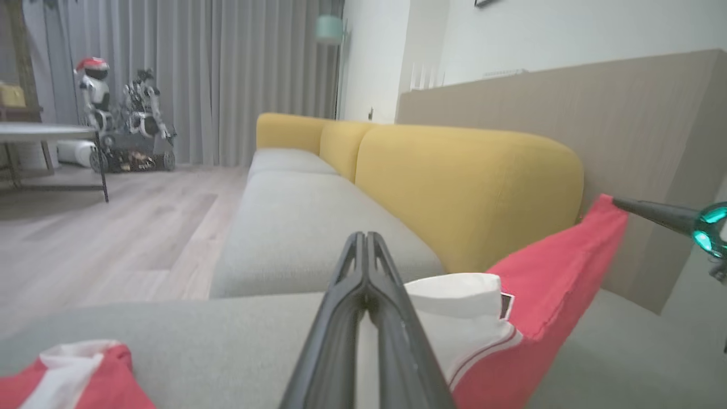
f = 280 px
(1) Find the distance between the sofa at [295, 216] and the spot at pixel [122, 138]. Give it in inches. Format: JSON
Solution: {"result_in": 109.6}
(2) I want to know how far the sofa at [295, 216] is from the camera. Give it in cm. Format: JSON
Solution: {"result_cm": 82.3}
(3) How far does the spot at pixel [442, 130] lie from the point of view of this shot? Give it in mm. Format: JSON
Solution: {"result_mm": 955}
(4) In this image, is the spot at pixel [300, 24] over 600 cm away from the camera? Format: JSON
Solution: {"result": false}
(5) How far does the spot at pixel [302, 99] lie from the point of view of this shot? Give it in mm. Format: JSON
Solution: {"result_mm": 3479}
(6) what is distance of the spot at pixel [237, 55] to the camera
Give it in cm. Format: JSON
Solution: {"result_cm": 312.7}
